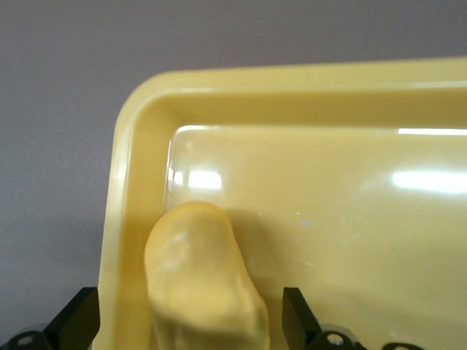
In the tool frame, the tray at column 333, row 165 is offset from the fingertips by 0.08 m right, 0.07 m up and 0.03 m forward.
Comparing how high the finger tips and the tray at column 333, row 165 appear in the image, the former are lower.
